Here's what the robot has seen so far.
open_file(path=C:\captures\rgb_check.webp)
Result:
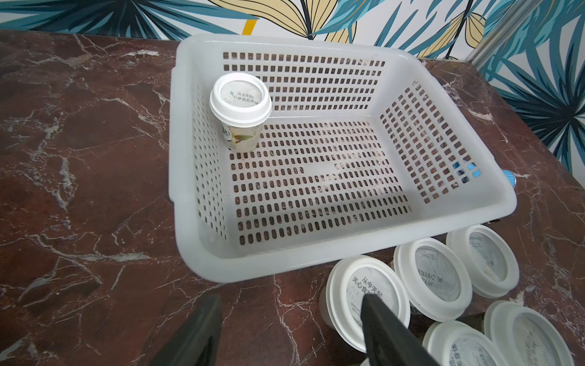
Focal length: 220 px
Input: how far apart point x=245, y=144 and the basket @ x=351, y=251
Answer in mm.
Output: 189 mm
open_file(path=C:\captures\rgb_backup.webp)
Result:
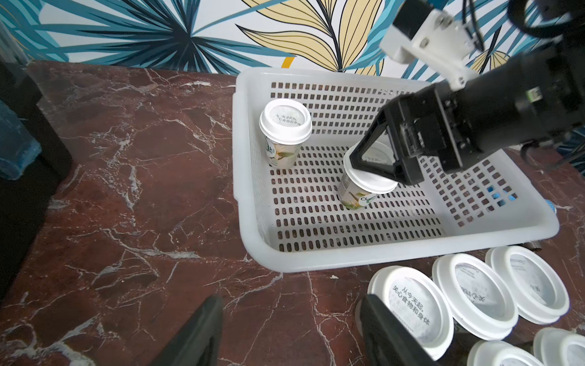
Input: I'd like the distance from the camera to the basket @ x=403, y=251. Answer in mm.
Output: 191 mm
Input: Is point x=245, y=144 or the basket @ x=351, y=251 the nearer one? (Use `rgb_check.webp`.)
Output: the basket @ x=351, y=251
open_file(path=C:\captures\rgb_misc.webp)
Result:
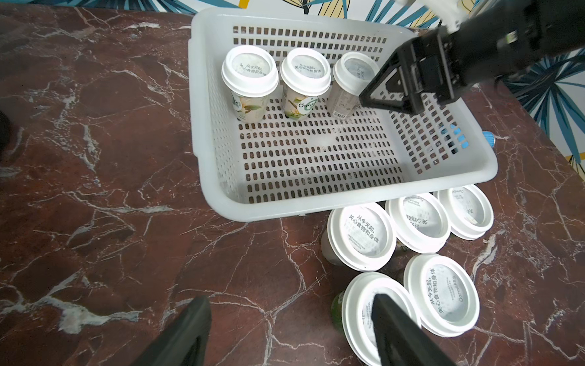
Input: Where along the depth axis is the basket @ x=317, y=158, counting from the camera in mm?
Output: 342 mm
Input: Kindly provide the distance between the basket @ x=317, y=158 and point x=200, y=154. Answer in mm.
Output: 191 mm
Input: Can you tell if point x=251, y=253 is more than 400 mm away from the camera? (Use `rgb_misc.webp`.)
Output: no
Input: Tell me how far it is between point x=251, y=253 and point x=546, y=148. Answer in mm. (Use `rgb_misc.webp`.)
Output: 679 mm
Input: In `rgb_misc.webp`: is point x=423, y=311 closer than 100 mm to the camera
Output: no
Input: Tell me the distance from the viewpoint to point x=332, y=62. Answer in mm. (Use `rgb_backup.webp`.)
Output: 533 mm
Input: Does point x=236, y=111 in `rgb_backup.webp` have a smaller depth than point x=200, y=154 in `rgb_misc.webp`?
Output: no
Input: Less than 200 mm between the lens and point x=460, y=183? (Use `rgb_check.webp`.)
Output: no
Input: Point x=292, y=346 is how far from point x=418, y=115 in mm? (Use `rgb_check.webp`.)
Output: 337 mm
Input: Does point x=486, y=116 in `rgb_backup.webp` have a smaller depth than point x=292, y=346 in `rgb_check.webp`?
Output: yes
